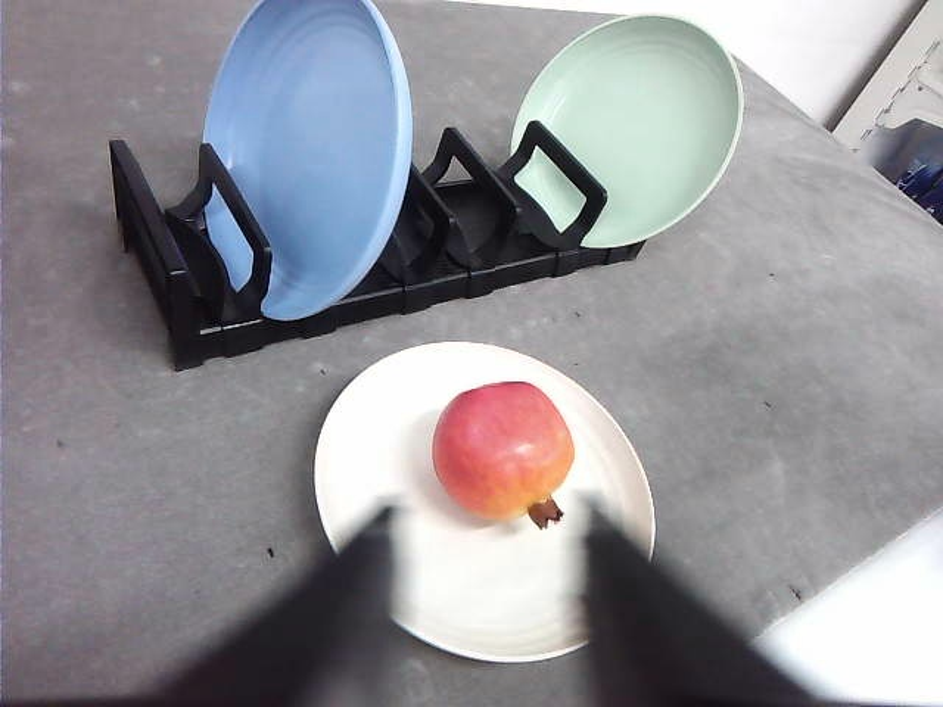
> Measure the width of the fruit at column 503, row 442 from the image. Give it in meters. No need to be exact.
About 0.08 m
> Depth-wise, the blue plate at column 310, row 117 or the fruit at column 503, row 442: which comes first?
The fruit
